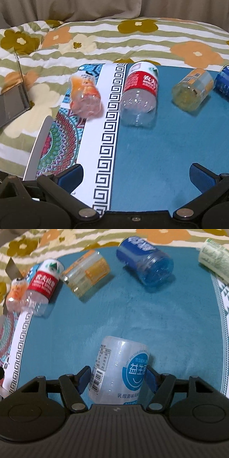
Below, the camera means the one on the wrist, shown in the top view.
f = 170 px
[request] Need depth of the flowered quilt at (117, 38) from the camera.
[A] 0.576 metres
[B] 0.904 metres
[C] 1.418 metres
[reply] B
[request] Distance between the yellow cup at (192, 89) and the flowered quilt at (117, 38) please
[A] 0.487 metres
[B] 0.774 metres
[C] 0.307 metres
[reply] B
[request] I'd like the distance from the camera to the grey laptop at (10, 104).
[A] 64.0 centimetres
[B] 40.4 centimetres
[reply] A
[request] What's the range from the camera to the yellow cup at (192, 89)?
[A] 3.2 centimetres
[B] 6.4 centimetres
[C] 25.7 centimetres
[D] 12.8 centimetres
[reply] C
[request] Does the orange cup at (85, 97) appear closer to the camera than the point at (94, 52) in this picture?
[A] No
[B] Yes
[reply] B
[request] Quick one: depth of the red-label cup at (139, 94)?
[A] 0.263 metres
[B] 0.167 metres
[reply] A
